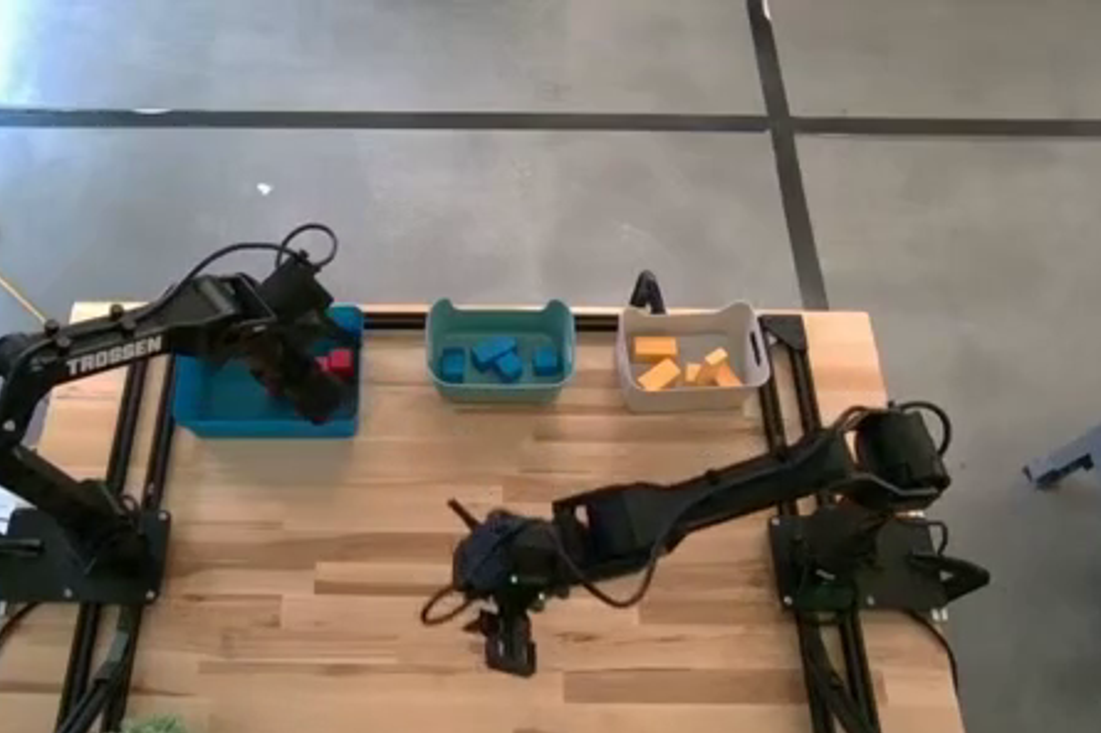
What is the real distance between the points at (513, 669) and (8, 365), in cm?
54.3
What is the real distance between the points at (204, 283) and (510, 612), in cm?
46.2
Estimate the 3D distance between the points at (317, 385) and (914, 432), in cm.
62.4
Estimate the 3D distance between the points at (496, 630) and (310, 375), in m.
0.390
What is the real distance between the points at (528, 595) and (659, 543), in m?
0.162
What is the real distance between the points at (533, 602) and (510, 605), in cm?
2.5
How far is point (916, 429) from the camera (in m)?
0.675
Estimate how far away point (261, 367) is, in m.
0.901
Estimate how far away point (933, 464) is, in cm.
66.2
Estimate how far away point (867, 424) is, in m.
0.705
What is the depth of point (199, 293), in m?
0.794
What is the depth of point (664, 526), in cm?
69.2
